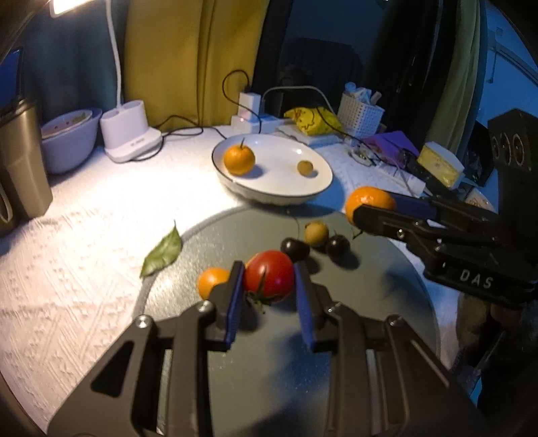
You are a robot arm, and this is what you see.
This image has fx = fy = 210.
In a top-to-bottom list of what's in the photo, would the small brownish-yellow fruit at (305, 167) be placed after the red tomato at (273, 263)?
No
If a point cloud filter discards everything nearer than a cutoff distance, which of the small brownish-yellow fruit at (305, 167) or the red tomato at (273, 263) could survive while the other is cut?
The small brownish-yellow fruit
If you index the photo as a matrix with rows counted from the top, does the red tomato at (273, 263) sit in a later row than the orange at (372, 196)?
Yes
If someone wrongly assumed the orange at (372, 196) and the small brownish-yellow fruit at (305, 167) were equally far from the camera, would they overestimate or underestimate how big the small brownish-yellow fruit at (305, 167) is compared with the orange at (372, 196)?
Underestimate
